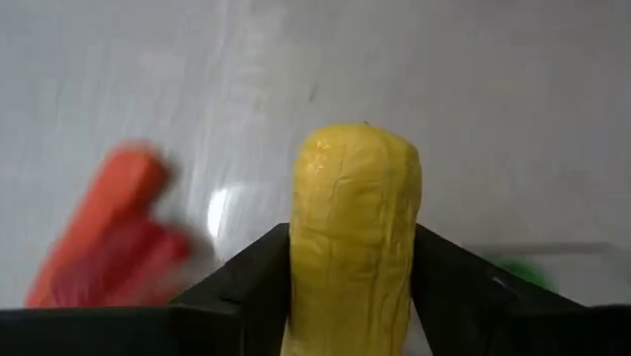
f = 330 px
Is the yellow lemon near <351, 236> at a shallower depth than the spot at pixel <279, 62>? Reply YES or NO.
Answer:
YES
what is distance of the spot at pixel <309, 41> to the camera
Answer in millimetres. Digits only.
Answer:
293
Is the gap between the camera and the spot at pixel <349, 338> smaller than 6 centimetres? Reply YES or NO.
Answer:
NO
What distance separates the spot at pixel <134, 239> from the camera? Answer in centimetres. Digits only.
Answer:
20.7
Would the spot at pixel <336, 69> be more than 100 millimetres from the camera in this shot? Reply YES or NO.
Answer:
YES
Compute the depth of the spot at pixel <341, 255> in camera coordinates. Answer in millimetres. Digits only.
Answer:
81
